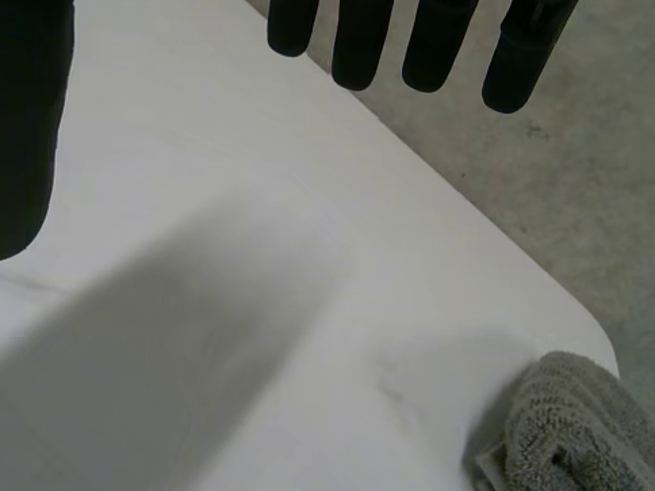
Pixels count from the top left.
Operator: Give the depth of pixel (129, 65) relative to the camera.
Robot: Estimated at 384 mm.
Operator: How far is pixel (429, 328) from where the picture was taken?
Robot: 401 mm or so.
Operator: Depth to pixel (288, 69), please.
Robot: It's about 577 mm away.
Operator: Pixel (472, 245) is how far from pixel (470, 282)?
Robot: roughly 75 mm
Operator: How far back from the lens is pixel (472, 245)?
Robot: Approximately 565 mm.
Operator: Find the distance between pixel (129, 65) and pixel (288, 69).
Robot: ~228 mm
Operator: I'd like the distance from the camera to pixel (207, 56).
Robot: Somewhere near 474 mm.
